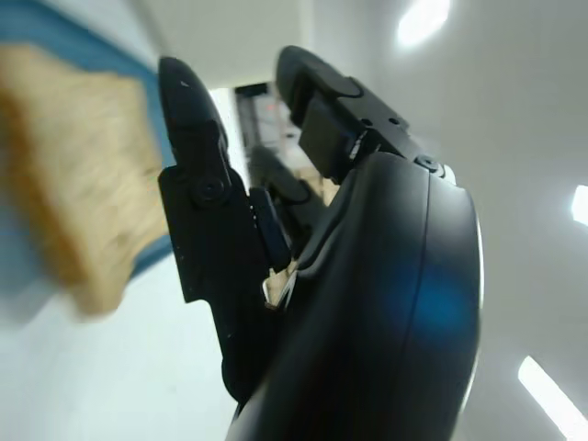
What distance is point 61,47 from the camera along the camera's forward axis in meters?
0.171

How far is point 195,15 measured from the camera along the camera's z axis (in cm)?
25.8

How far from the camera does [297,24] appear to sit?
11.02 inches

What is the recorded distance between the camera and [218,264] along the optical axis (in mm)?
74

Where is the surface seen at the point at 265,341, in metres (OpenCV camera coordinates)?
(-0.005, 0.031, 0.070)

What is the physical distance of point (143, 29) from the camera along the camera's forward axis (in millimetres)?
261

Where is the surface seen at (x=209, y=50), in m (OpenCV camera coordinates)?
(-0.082, -0.176, 0.293)

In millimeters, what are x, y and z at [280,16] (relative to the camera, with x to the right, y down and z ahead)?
(-6, -196, 271)

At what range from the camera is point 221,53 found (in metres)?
0.298

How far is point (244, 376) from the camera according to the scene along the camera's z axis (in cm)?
6.8

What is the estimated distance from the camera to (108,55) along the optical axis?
0.221m

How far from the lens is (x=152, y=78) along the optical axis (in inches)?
10.97
